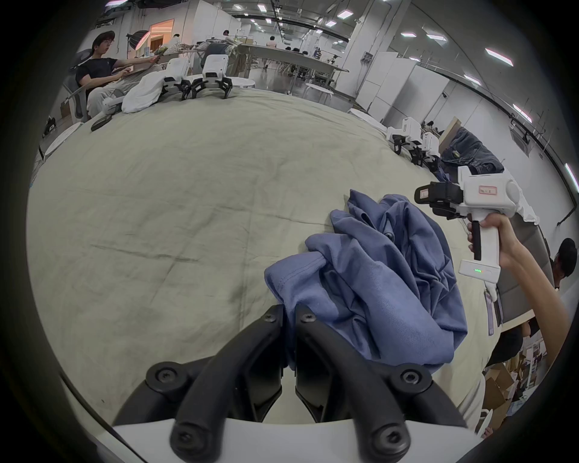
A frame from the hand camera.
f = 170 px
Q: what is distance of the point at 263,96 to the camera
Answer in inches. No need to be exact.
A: 21 inches
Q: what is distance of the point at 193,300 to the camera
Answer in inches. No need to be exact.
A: 5 inches
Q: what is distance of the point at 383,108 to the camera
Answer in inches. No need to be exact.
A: 104 inches
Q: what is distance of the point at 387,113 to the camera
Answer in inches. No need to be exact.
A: 101 inches
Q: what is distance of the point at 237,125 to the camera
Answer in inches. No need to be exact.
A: 14 inches
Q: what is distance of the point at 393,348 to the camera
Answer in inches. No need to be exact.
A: 4 inches
